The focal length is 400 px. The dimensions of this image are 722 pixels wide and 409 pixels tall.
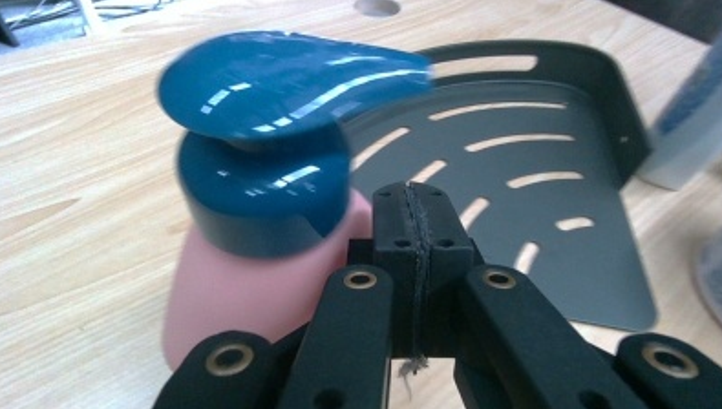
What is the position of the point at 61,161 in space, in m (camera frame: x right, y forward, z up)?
(-0.191, 0.255, 0.027)

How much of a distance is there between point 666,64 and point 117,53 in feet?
1.653

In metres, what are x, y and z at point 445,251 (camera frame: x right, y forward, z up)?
(0.017, 0.078, -0.009)

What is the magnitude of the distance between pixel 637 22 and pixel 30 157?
1.884 ft

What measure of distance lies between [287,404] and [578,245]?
0.751ft

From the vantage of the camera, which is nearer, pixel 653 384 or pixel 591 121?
pixel 653 384

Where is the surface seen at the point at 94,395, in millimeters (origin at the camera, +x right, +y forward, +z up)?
(-114, 170, -81)

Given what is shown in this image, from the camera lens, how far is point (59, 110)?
0.943 feet

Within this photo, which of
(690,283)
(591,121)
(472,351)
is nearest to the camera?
(472,351)

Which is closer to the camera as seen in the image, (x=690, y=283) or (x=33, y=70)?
(x=690, y=283)

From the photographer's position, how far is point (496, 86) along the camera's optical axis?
33.0 cm

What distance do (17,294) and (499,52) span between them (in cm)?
34.4

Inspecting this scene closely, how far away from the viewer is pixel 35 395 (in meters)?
0.169

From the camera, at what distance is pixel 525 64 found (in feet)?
1.163

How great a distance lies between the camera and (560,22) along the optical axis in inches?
16.60

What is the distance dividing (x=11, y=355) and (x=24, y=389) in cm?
1.9

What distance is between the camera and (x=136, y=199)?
0.238 meters

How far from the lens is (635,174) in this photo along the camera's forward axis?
0.274 m

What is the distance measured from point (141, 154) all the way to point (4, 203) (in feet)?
0.250

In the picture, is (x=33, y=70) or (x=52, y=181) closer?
(x=52, y=181)

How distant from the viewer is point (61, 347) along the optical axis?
18.2 cm

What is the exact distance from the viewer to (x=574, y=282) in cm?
21.5

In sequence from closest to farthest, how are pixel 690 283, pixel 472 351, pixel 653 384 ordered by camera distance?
1. pixel 653 384
2. pixel 472 351
3. pixel 690 283
